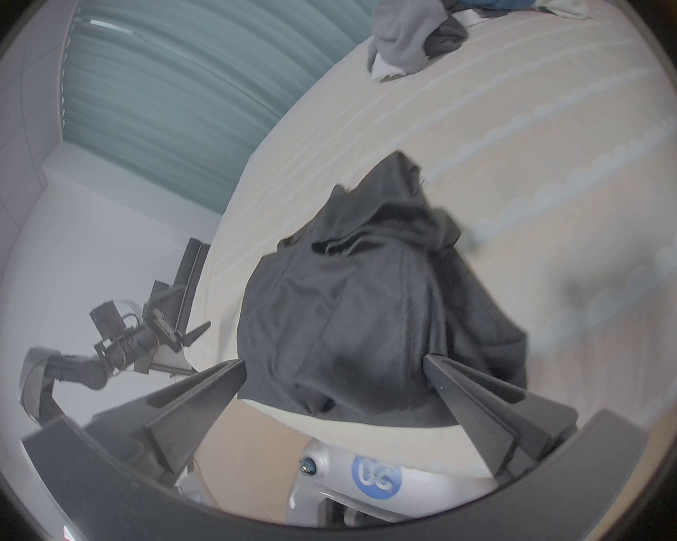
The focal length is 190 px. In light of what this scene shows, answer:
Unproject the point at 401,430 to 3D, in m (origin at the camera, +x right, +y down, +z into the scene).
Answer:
(0.042, 0.104, 0.103)

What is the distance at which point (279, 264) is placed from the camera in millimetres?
236

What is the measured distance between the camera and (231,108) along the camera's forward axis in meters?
1.119

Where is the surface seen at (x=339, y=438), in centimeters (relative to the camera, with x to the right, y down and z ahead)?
(0.3, 14.0, 13.3)

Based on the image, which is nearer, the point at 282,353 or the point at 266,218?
the point at 282,353

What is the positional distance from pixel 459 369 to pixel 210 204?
2.786 m

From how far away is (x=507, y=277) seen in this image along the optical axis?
0.095 meters

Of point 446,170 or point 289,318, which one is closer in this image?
point 446,170

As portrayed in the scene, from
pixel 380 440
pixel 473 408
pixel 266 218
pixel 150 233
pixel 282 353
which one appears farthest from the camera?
pixel 150 233

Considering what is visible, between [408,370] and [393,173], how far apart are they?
159 mm

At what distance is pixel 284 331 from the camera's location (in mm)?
185

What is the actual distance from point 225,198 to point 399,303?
8.320 ft

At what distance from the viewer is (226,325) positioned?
37.8 cm

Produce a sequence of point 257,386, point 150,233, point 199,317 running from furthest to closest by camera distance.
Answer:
point 150,233, point 199,317, point 257,386

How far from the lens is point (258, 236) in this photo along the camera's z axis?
15.99 inches

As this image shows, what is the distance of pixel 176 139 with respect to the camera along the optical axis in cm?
124.3

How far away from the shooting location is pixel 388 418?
0.353ft

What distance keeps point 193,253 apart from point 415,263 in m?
2.606

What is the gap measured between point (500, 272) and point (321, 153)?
35.2 centimetres

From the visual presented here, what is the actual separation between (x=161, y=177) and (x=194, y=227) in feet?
2.393

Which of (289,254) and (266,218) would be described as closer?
(289,254)

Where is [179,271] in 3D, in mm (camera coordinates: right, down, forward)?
(-1824, 23, 1829)

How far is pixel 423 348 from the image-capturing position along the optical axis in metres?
0.094
